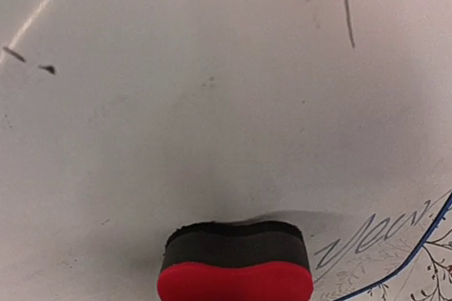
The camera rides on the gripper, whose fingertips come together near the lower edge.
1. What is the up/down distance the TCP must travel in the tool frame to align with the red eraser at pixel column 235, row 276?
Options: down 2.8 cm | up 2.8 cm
up 2.8 cm
